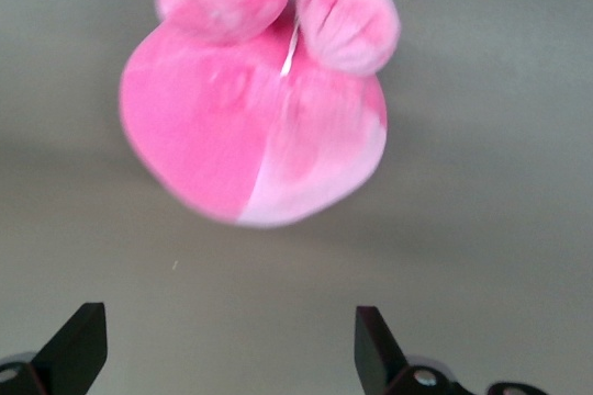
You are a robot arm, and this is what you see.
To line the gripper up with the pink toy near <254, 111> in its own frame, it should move 0.7 centimeters to the right and 7.9 centimeters up.
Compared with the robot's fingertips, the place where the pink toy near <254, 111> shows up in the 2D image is higher.
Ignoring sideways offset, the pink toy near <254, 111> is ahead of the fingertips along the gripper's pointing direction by 7.0 centimeters.
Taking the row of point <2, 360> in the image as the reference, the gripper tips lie above it.
